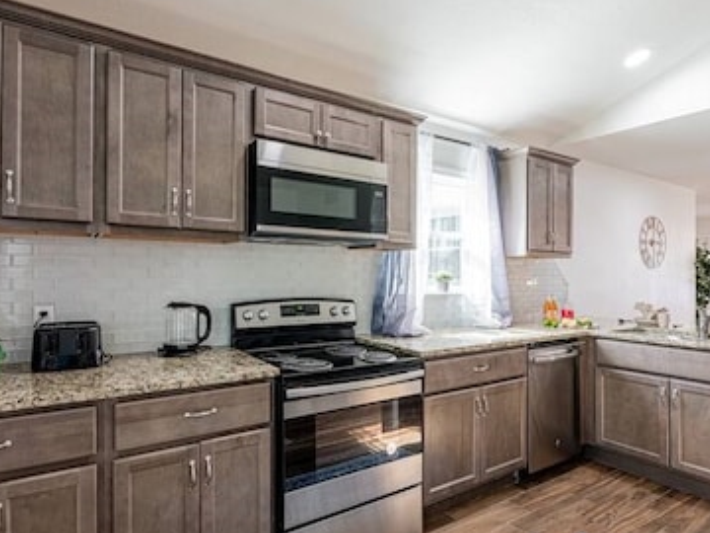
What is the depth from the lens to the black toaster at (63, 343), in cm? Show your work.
Opposite edges: (31, 346), (103, 346)
Actual span across the view ≈ 29.4 cm
Span in the image = 103 - 31 = 72 px
Focal length ≈ 490 px
Distance from the camera = focal length · actual span / span in the image = 490 · 29.4 / 72 = 200.1 cm
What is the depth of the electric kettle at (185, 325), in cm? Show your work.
Opposite edges: (184, 300), (184, 356)
Actual span across the view ≈ 28.0 cm
Span in the image = 356 - 300 = 56 px
Distance from the camera = focal length · actual span / span in the image = 490 · 28.0 / 56 = 245.0 cm
